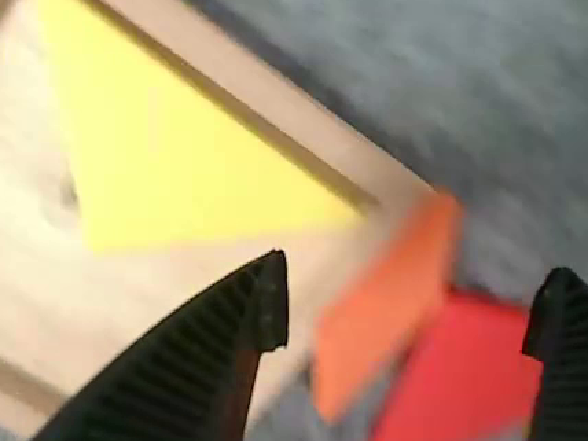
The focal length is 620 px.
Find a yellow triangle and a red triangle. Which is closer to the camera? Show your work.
Yellow triangle: pixel (166, 168), depth ≈ 15.3 cm
Red triangle: pixel (466, 388), depth ≈ 17.9 cm
Compare the depths: 15.3 < 17.9
Closer to the camera: yellow triangle
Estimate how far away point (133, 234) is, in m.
0.158
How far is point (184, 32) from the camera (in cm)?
14.5
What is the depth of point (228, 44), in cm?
14.6
